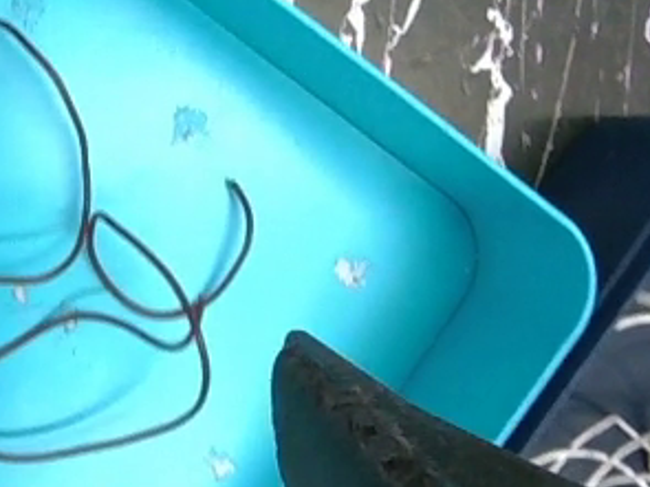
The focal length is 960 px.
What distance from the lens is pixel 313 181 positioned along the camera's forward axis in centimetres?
27.9

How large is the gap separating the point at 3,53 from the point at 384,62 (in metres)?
0.109

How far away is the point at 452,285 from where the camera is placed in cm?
29.8

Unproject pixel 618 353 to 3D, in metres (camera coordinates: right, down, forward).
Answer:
(0.086, 0.033, 0.319)

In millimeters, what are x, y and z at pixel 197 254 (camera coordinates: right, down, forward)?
(-36, 3, 268)

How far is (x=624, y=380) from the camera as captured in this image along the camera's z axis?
321 millimetres

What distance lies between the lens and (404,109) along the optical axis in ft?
0.772

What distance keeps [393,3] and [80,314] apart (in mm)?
126

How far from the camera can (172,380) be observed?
27.0 cm

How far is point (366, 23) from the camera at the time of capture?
0.282m

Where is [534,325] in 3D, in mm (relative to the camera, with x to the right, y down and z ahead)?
(50, 20, 261)

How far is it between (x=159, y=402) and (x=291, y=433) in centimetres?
14.0

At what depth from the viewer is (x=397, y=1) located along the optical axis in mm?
285

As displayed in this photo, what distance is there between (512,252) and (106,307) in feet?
0.366

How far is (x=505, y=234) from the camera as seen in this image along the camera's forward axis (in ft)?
0.912

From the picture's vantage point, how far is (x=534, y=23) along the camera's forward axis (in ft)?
0.989

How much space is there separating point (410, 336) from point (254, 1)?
11.8cm
